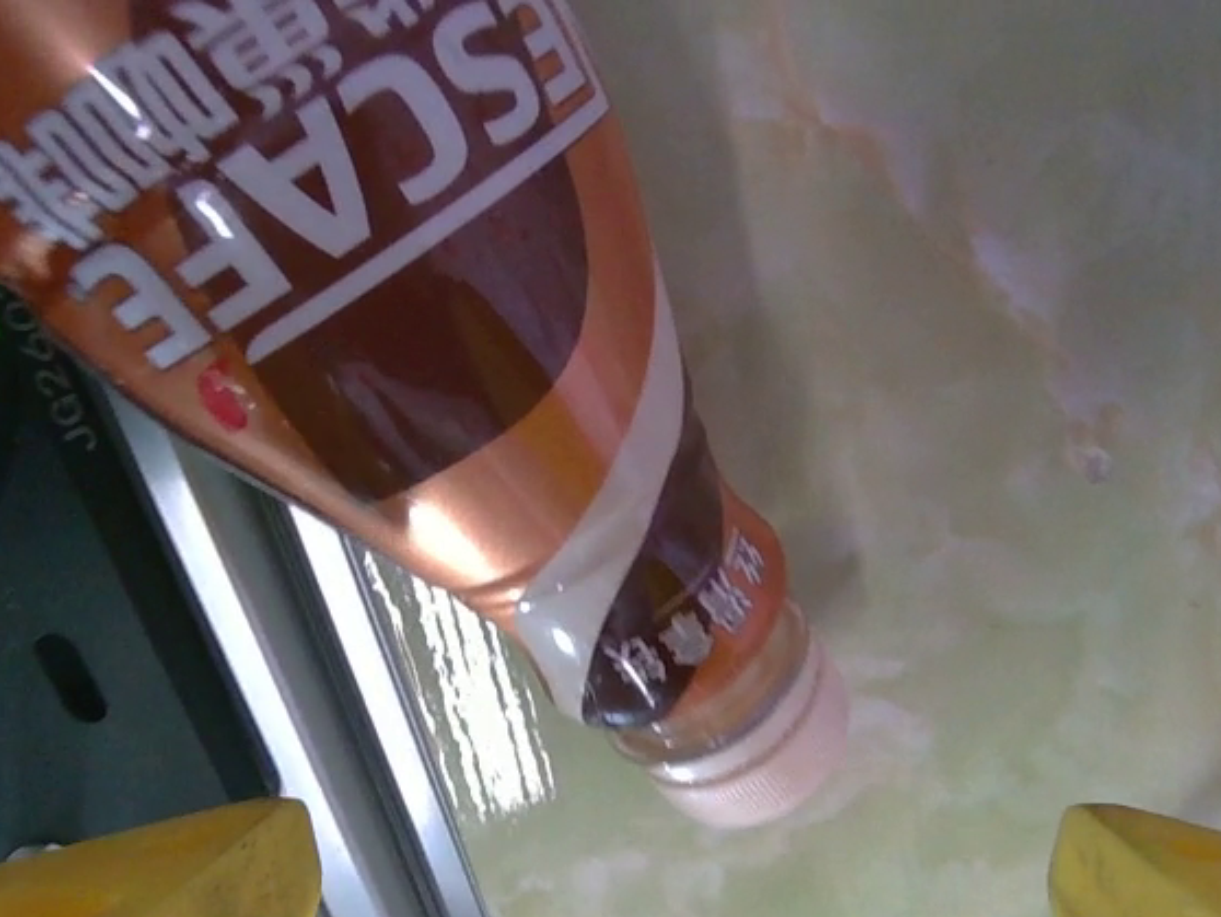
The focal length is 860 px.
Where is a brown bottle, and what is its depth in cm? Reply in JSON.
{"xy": [412, 287], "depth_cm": 6.5}
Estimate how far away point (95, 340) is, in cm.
6.7
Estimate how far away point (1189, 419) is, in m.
0.13
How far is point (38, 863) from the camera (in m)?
0.07
